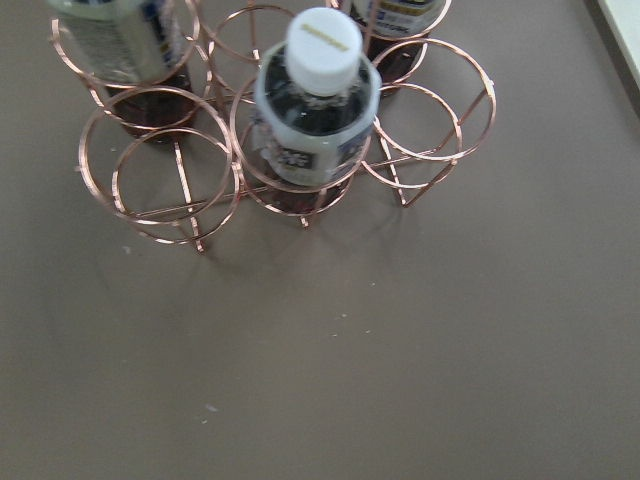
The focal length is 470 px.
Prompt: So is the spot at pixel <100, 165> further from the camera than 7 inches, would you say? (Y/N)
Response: Y

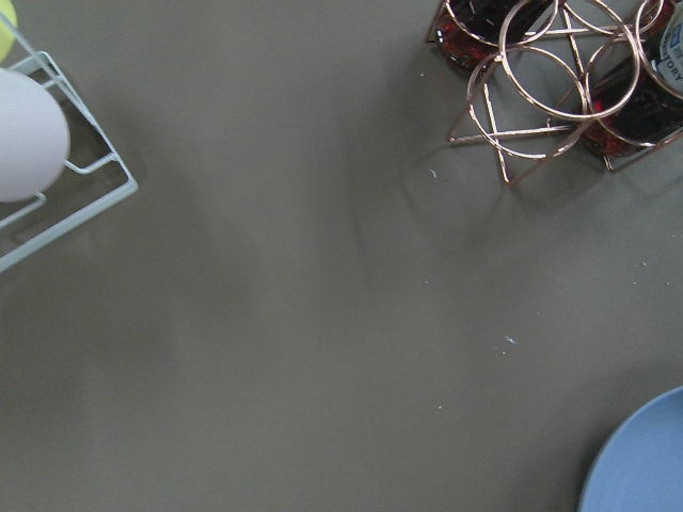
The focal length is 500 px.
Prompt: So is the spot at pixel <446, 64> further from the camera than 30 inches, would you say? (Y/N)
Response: N

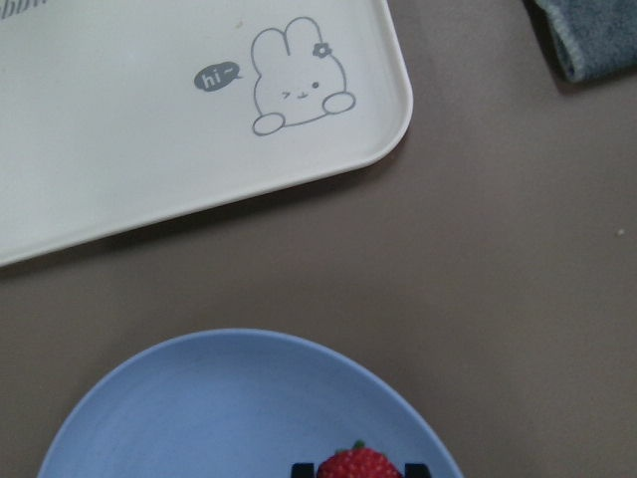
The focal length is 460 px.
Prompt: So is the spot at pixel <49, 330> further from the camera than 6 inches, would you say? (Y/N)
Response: Y

